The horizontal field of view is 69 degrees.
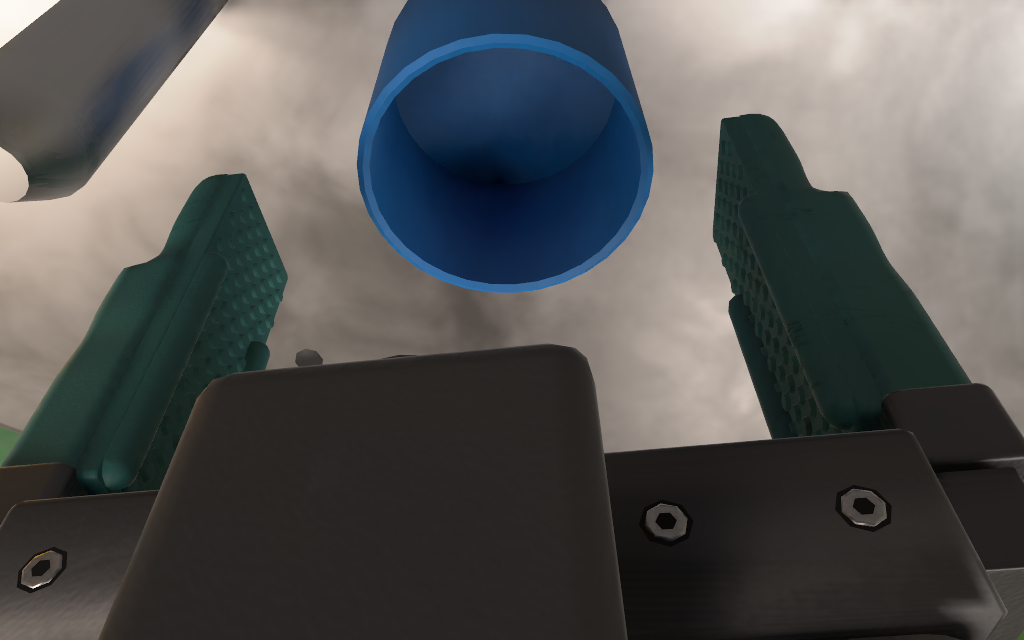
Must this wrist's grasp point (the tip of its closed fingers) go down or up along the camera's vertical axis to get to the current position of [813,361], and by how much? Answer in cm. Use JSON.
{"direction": "down", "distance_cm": 3.0}

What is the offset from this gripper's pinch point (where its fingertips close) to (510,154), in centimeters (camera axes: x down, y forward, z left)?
(-2.8, 7.7, -0.5)

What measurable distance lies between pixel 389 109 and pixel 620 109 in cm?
6.6

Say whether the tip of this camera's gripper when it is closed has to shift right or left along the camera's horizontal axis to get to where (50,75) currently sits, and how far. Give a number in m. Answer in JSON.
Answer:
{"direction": "left", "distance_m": 0.073}

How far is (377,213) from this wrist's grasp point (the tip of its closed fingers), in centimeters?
4.2

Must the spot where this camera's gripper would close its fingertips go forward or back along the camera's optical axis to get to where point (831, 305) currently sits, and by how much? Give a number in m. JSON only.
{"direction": "back", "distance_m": 0.055}

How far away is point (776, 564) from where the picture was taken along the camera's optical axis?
6.4 cm

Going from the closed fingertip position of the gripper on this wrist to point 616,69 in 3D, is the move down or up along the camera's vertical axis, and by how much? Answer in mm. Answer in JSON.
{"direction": "up", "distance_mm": 32}

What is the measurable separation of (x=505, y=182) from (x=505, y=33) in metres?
0.085

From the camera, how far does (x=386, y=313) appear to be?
0.930 feet

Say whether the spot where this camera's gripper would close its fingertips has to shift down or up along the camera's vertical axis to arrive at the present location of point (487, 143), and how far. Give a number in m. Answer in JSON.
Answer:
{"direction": "up", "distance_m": 0.030}

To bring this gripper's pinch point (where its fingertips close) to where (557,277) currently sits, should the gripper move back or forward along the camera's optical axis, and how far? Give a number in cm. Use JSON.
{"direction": "forward", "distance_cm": 4.5}

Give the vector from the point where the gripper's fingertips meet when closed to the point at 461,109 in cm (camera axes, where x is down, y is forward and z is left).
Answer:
(-3.9, 6.7, 1.0)

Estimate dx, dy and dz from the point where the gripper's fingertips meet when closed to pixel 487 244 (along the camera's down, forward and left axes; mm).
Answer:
(3, 59, 2)

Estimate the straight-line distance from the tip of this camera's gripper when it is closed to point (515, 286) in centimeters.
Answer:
5.0

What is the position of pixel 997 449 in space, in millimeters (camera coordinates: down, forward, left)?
(14, 79, -52)

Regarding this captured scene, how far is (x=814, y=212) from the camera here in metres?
0.116

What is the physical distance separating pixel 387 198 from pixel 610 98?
7.6 cm

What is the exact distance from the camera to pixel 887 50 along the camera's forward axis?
21.6 centimetres

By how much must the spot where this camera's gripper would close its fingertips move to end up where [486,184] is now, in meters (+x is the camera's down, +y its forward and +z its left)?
(-0.019, 0.083, 0.003)
